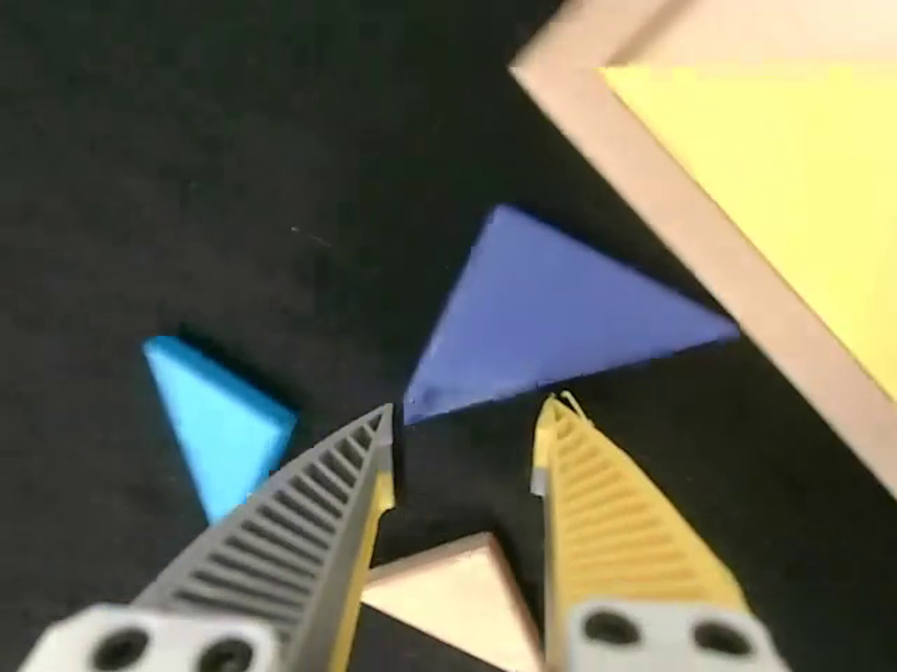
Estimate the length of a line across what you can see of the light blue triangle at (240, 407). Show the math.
Real size ~ 2.3 cm
Opposite edges: (174, 433), (280, 392)
Apparent size = sqrt((280 - 174)**2 + (433 - 392)**2) = 114 px
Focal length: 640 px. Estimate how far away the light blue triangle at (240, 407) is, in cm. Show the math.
Depth = focal length * real size / apparent size = 640 * 2.3 / 114 = 12.9 cm
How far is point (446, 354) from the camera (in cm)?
12.9
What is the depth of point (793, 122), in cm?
10.7
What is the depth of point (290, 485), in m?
0.104
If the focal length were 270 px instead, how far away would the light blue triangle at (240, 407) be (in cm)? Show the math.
Depth = focal length * real size / apparent size = 270 * 2.3 / 114 = 5.4 cm
